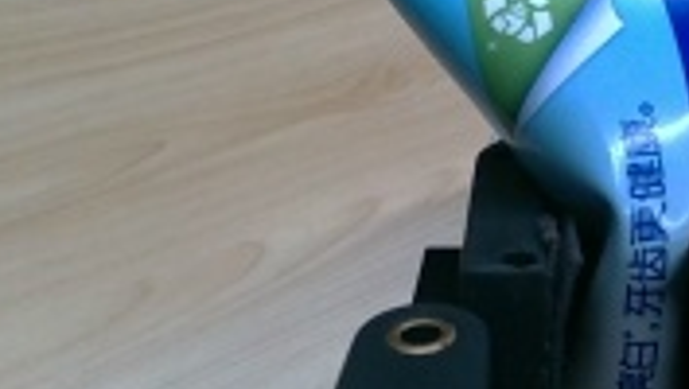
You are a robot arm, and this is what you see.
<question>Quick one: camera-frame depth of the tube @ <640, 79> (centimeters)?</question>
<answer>8.0</answer>
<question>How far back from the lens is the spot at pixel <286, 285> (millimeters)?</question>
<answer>332</answer>
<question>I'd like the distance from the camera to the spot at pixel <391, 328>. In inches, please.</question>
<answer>2.9</answer>
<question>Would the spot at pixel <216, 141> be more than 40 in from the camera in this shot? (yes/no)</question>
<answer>no</answer>
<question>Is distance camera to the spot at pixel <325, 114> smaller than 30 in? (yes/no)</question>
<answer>yes</answer>
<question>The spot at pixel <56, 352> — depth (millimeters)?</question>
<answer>317</answer>
